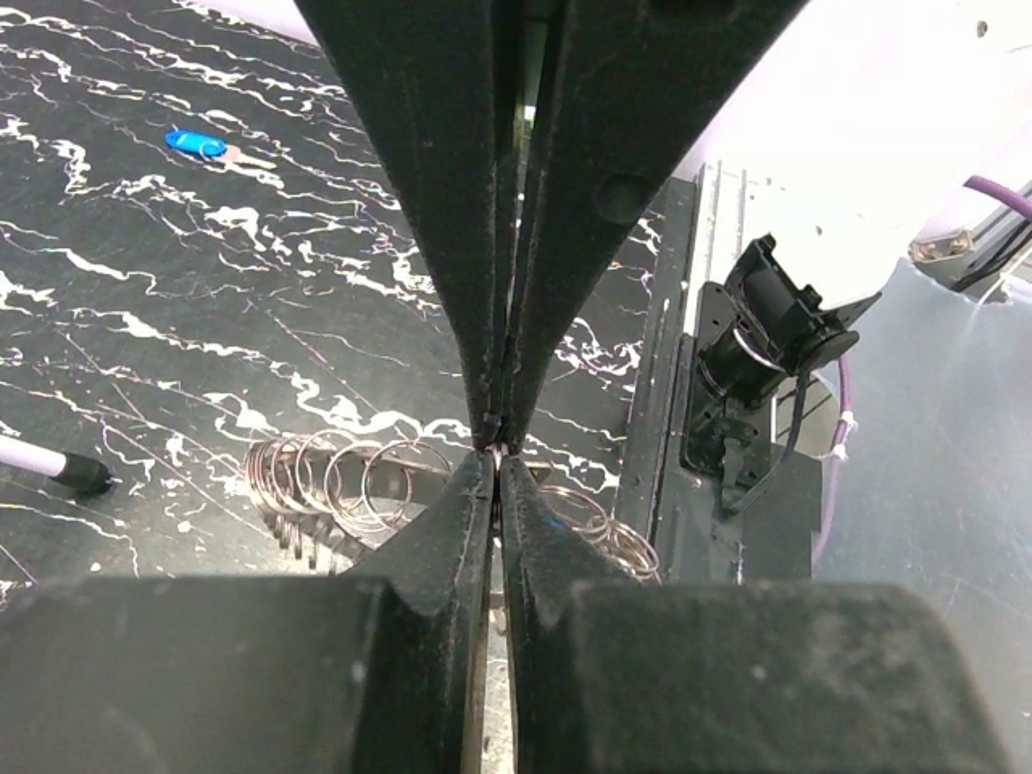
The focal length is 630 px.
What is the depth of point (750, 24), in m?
0.060
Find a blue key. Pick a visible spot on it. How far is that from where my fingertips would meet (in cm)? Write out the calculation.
Where the fingertips would meet: at (496, 469), depth ≈ 14.9 cm
Blue key: at (197, 144), depth ≈ 54.3 cm
Ahead = object depth - fingertip depth = 54.3 - 14.9 = 39.4 cm
Right of the fingertips ≈ -26.4 cm
Down from the fingertips ≈ -23.3 cm
Distance = √(ahead² + right² + down²) = √(39.4² + (-26.4)² + (-23.3)²) = 52.8 cm
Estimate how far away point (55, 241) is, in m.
0.463
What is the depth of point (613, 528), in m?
0.433
